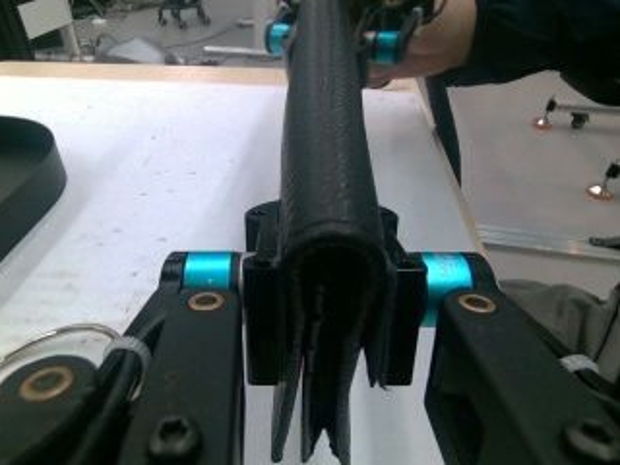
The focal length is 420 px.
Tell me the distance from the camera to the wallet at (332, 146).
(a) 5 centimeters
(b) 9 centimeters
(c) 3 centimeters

(b)

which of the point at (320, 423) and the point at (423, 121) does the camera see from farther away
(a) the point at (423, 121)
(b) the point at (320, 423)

(a)

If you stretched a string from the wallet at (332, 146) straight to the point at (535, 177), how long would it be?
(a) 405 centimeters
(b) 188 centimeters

(b)

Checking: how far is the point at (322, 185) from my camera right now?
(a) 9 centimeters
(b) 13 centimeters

(a)

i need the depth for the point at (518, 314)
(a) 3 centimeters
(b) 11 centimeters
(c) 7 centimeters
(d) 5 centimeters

(c)

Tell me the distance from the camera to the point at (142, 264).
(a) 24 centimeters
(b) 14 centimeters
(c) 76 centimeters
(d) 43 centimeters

(a)

